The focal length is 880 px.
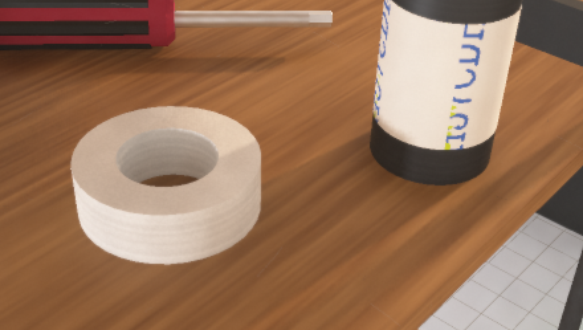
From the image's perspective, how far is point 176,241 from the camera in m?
0.261

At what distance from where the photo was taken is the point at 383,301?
0.837ft

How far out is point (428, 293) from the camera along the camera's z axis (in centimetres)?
25.8

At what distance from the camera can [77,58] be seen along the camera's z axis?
0.364 metres

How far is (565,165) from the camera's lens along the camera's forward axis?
0.314 metres

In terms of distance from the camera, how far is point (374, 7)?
0.413m

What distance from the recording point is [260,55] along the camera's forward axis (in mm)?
372

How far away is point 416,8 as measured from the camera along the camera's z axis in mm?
269
